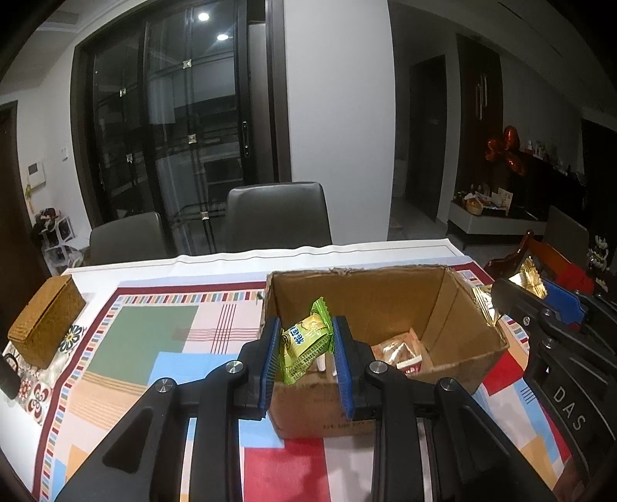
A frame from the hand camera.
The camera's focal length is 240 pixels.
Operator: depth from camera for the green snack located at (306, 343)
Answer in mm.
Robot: 111
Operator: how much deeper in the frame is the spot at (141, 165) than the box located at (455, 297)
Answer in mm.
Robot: 962
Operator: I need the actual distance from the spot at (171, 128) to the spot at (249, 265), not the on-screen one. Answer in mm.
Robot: 1197
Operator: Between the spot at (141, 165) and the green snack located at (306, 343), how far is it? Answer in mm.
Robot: 1706
